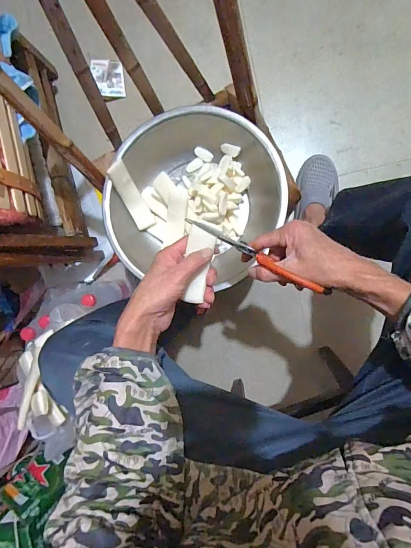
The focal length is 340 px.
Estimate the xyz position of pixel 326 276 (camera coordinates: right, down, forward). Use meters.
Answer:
(0.141, 0.003, 0.397)

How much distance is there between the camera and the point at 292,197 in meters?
0.70

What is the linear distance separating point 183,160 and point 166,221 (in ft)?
0.45

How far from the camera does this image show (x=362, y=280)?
381 mm

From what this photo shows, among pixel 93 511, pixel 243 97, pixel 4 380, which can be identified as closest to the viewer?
pixel 93 511

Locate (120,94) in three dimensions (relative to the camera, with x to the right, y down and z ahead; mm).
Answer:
(-238, -506, 979)

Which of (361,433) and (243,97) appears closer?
(361,433)

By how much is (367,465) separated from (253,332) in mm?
697

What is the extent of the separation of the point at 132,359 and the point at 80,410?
107 mm

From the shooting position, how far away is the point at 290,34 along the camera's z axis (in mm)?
928

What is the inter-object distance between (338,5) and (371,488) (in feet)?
3.64

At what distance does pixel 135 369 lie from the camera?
389mm

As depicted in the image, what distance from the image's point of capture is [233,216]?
0.68 metres

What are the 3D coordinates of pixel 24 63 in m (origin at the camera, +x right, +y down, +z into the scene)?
(-0.427, -0.496, 0.819)

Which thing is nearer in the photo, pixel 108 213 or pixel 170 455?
pixel 170 455

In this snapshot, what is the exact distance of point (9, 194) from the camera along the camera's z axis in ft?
2.06

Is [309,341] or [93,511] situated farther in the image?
[309,341]

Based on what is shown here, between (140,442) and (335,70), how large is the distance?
0.99 meters

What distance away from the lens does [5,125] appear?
65.9cm

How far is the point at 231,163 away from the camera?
665 millimetres

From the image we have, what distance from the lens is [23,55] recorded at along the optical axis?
2.686ft

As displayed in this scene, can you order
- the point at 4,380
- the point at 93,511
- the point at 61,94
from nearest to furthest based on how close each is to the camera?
the point at 93,511 < the point at 4,380 < the point at 61,94

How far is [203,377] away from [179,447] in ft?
2.00
